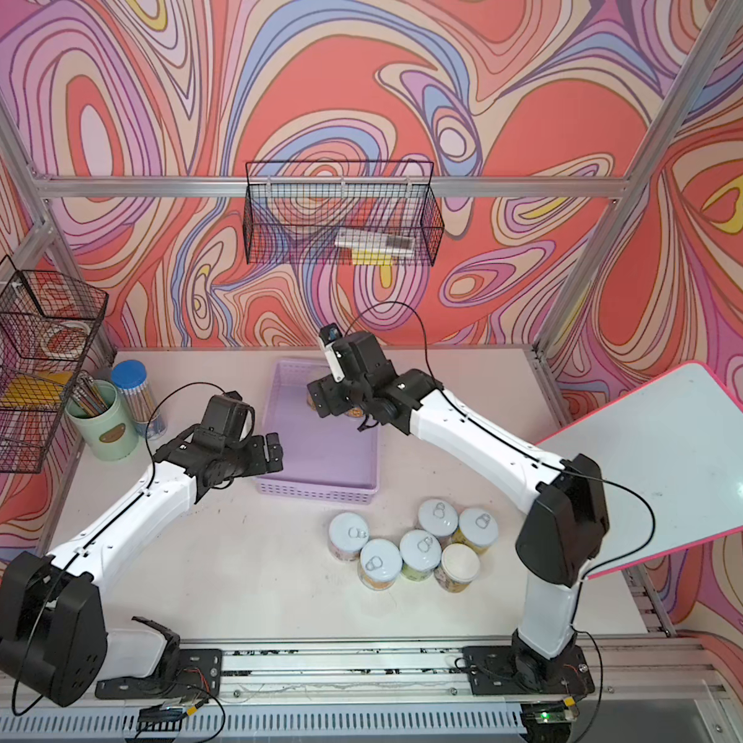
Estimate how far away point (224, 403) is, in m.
0.656
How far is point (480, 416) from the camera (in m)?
0.566
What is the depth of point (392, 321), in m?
1.203
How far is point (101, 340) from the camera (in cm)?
119.9
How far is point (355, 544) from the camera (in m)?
0.840
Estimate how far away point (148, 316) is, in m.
1.183
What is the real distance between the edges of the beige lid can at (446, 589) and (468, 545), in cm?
8.8
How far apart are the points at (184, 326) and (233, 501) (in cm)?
50.6
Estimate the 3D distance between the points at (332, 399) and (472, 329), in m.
0.641
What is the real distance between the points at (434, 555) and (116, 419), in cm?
67.3
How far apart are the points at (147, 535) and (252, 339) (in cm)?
80.3
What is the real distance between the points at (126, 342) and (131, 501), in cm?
83.3
